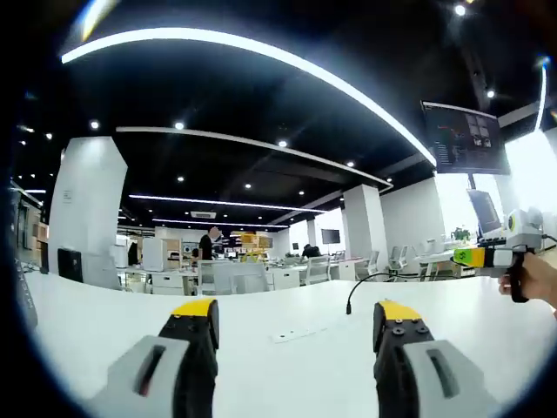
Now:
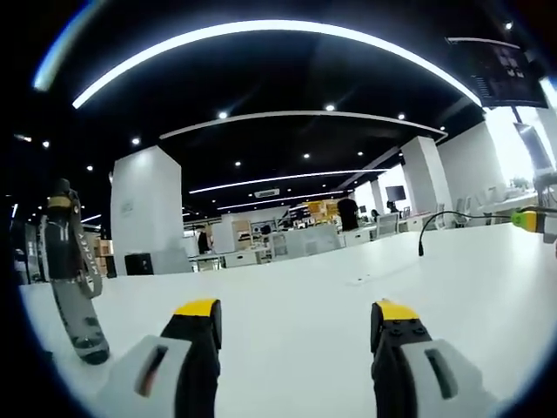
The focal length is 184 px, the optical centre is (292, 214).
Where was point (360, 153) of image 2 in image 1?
[302, 192]
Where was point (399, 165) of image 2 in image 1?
[338, 209]
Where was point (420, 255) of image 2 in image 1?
[348, 313]
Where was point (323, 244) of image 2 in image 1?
[251, 278]
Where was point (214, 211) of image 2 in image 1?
[149, 221]
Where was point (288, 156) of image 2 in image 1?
[231, 182]
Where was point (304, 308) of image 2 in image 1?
[227, 363]
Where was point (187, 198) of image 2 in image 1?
[126, 200]
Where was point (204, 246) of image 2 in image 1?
[134, 258]
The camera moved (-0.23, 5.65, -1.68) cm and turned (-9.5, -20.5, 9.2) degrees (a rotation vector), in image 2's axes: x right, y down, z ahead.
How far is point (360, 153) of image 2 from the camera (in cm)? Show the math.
In image 1: (302, 192)
Lens distortion: too large to triangulate
Estimated depth ≈ 468.2 cm
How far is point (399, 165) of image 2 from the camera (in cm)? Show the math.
In image 1: (338, 209)
Lens distortion: too large to triangulate
Estimated depth ≈ 524.7 cm
